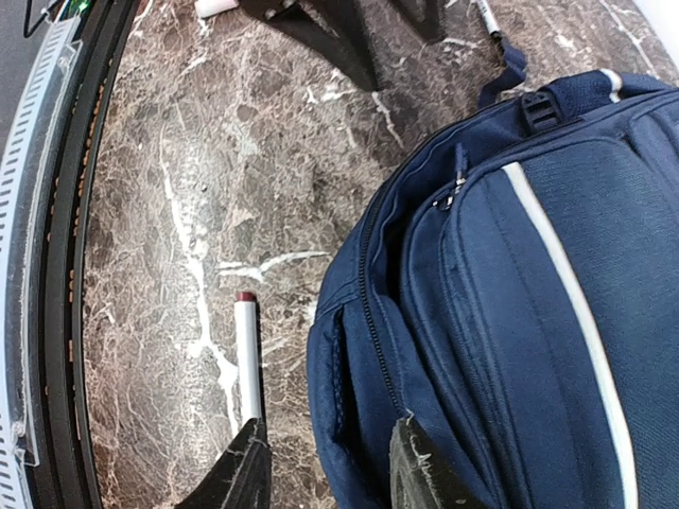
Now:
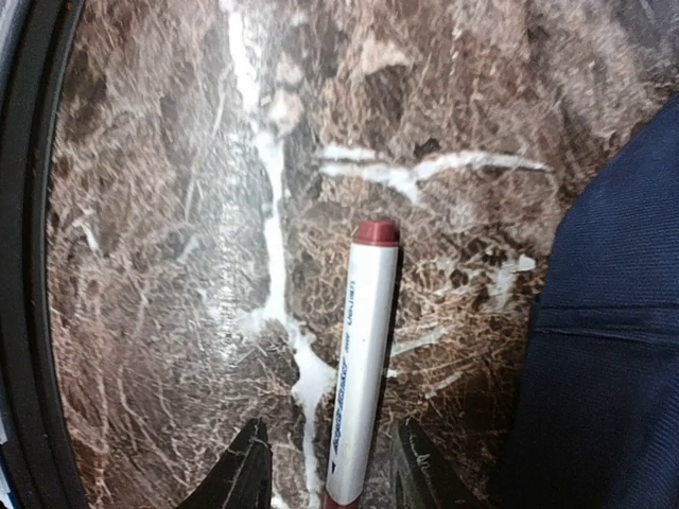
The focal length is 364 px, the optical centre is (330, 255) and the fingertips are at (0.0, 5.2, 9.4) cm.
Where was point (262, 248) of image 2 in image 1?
[196, 312]
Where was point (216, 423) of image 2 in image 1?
[182, 408]
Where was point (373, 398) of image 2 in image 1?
[256, 379]
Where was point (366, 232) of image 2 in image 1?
[238, 297]
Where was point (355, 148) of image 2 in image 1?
[233, 262]
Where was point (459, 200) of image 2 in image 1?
[282, 277]
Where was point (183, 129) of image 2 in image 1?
[155, 261]
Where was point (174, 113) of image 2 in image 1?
[150, 253]
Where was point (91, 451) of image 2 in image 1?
[106, 449]
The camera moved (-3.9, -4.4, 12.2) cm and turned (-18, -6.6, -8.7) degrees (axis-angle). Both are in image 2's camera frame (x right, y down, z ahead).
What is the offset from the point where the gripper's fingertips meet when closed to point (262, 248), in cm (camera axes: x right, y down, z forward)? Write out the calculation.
Match in image 1: (196, 312)
Lens distortion: small
With the camera's turn undone = (196, 312) rotated by (18, 6.6, 8.7) degrees = (243, 180)
Shift in y = 180 − 248 = -68 px
Pixels from centre = 180 − 255 = -75 px
Depth = (focal length × move down − pixels from centre × move ahead) ÷ shift = (364 × (-4.4) − (-75) × 12.2) ÷ (-68) = (-1601.6 − (-915)) ÷ (-68) = -686.6 ÷ (-68) = 10.1 cm
Right of the camera = (x − centre x) × depth ÷ focal length = (262 − 330) × 10.1 ÷ 364 = -1.9 cm
Down from the camera = (y − centre y) × depth ÷ focal length = (248 − 255) × 10.1 ÷ 364 = -0.2 cm
Offset = (right, down, depth) − fingertips = (-1.9, -0.2, 10.1) − (0.0, 5.2, 9.4) = (-1.9, -5.4, 0.7) cm
Between the fingers? no
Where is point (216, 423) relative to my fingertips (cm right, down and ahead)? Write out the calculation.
Match in image 1: (182, 408)
Lens distortion: large, but it has little effect on this depth
With the camera's turn undone = (182, 408) rotated by (18, 6.6, 8.7) degrees = (226, 264)
Shift in y = 264 − 423 = -159 px
Pixels from centre = 264 − 255 = 9 px
Depth = (focal length × move down − pixels from centre × move ahead) ÷ shift = (364 × (-4.4) − 9 × 12.2) ÷ (-159) = (-1601.6 − 109.8) ÷ (-159) = -1711.4 ÷ (-159) = 10.8 cm
Right of the camera ≈ -3.8 cm
Down from the camera ≈ 5.6 cm
Offset = (right, down, depth) − fingertips = (-3.8, 5.6, 10.8) − (0.0, 5.2, 9.4) = (-3.8, 0.4, 1.4) cm
Between the fingers? maybe
